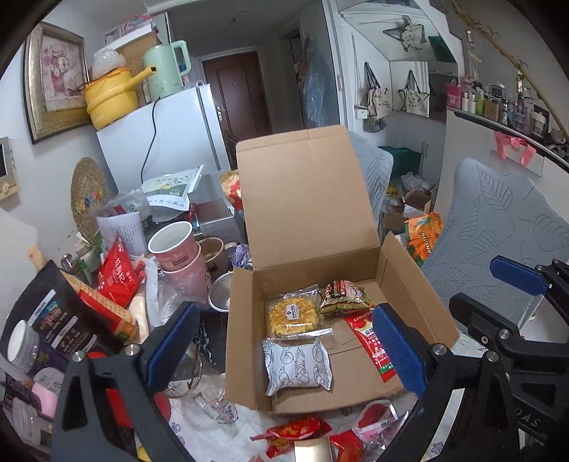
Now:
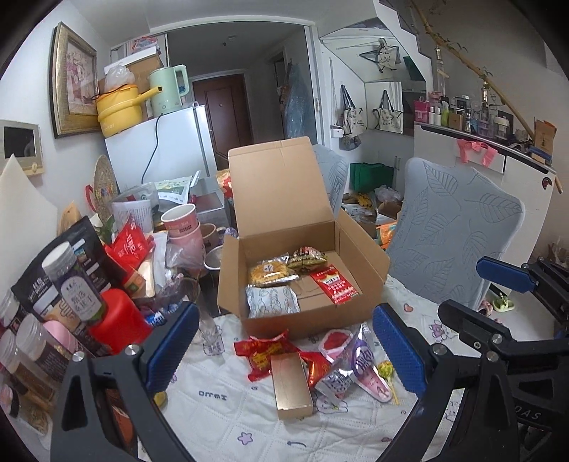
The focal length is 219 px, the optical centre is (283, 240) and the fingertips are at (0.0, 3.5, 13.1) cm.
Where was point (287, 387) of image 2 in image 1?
out of view
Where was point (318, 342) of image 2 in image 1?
[351, 415]
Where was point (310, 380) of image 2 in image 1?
out of view
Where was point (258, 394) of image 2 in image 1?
out of view
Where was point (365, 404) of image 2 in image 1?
out of view
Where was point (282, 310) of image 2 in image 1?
[310, 380]
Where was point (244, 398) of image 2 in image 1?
out of view
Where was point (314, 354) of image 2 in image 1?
[346, 435]
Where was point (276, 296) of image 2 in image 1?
[303, 363]
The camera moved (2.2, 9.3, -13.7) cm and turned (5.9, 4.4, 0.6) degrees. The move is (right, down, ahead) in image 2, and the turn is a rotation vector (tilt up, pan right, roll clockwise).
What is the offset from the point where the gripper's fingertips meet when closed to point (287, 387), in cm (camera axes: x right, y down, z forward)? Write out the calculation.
Match in image 1: out of view, so can't triangulate
Depth by eye ≈ 23.8 cm
Right of the camera ≈ 0.5 cm
Down from the camera ≈ 19.1 cm
Offset = (right, down, depth) - fingertips = (0.5, 19.1, 23.8) - (0.0, 3.5, 13.1) = (0.5, 15.6, 10.7) cm
If I closed now, would that point be between the fingertips? no
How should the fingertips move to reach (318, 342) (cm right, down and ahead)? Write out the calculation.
Match in image 1: (351, 415)
Lens distortion: too large to triangulate
Depth by eye ≈ 34.2 cm
Right of the camera ≈ 6.0 cm
Down from the camera ≈ 17.4 cm
Offset = (right, down, depth) - fingertips = (6.0, 17.4, 34.2) - (0.0, 3.5, 13.1) = (6.0, 13.9, 21.1) cm
If I closed now, would that point be between the fingertips? no
